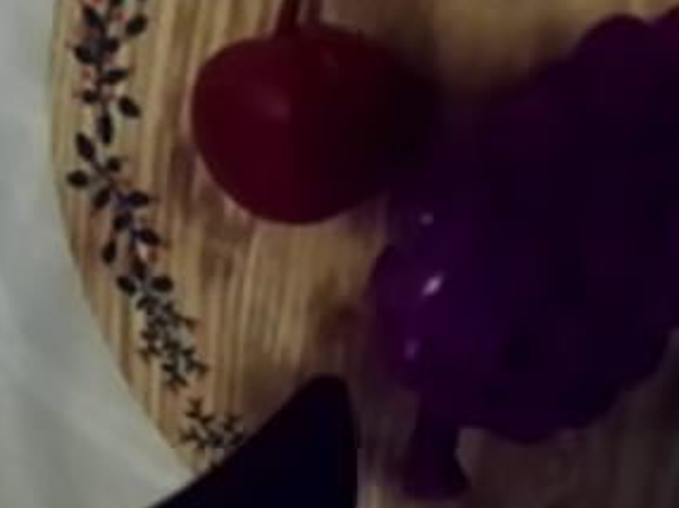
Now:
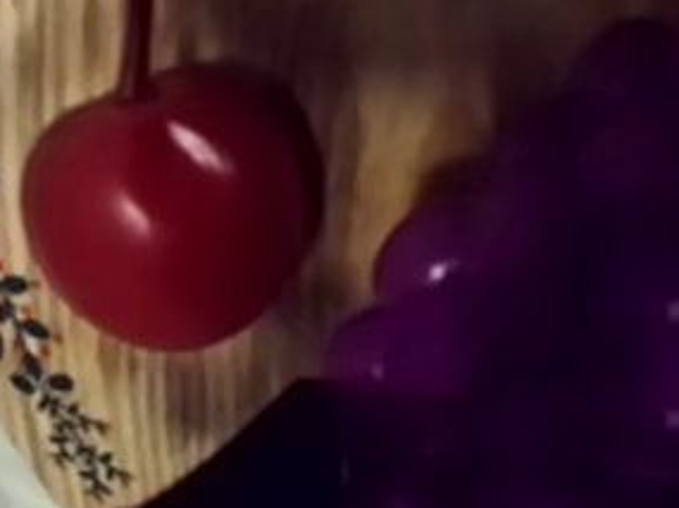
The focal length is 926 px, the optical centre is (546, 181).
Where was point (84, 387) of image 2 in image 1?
[182, 288]
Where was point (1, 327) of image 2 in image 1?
[117, 236]
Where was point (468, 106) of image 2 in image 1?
[515, 72]
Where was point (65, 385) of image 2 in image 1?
[165, 286]
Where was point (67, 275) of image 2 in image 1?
[224, 149]
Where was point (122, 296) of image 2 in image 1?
[264, 166]
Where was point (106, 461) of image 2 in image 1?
[188, 355]
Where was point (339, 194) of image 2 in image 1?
[415, 133]
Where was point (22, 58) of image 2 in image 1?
[178, 19]
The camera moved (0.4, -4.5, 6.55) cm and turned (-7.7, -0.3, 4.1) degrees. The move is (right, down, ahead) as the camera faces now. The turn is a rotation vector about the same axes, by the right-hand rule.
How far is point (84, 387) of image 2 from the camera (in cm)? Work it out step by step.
Match in image 1: (182, 288)
Lens distortion: too large to triangulate
Estimated depth ≈ 19.7 cm
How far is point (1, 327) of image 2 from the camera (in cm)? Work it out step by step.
Match in image 1: (117, 236)
Lens distortion: too large to triangulate
Estimated depth ≈ 19.6 cm
